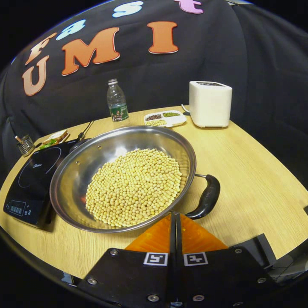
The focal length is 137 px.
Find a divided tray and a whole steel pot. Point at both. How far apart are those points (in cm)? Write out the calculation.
Divided tray: at (164, 117), depth ≈ 51.7 cm
Whole steel pot: at (105, 167), depth ≈ 29.3 cm
Difference across the image ≈ 23.7 cm
Depth difference = 51.7 - 29.3 = 22.4 cm
Total distance = √(difference across the image² + depth difference²) = √(23.7² + 22.4²) = 32.6 cm
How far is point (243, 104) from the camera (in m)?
0.766
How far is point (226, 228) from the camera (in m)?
0.173
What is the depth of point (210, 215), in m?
0.198
